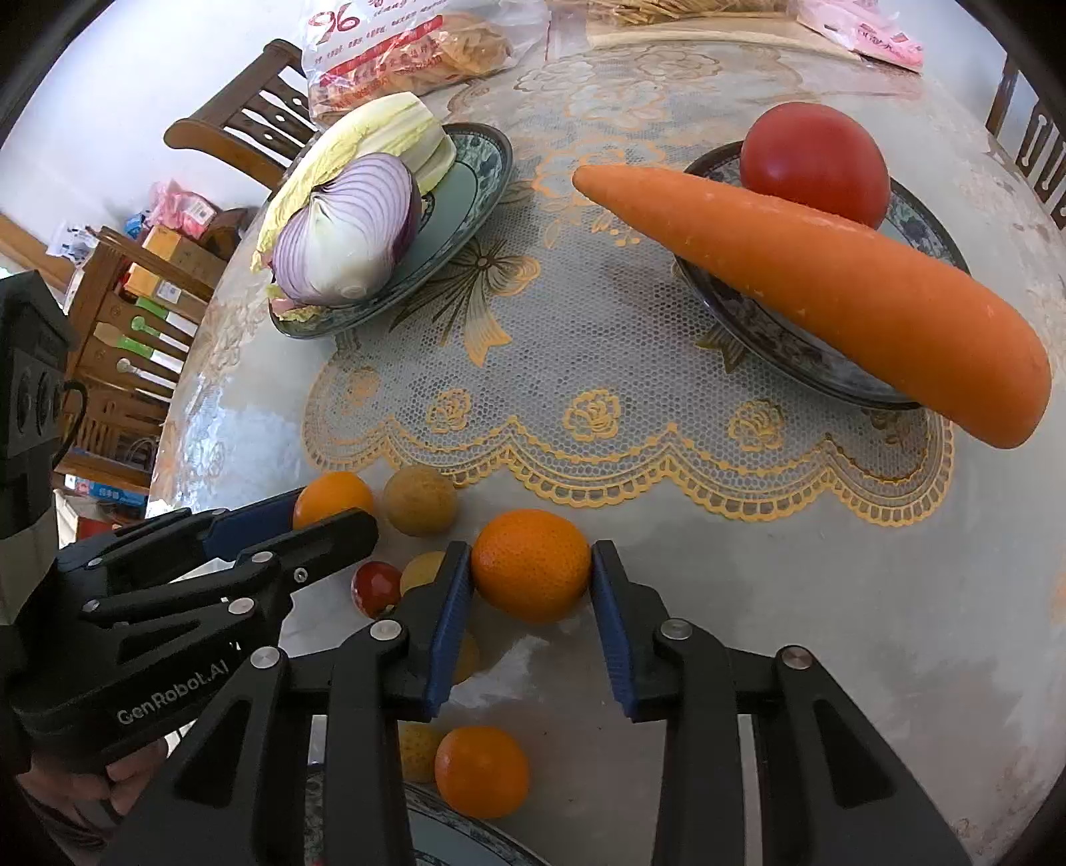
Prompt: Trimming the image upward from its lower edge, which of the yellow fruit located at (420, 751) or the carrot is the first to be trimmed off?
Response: the yellow fruit

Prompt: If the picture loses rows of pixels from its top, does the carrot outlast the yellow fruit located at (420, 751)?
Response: no

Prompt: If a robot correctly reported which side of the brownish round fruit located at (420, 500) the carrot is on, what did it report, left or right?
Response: right

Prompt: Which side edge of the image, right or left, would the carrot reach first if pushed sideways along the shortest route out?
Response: right

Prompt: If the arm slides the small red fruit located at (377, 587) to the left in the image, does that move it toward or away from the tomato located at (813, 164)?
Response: away from

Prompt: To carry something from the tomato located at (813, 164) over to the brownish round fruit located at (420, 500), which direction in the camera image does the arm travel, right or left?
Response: left

